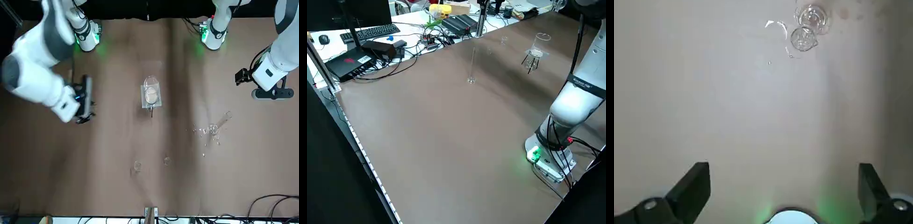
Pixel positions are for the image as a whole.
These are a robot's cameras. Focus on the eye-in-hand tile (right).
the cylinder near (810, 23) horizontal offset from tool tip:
2.4 cm to the right.
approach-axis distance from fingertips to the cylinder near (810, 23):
39.8 cm.
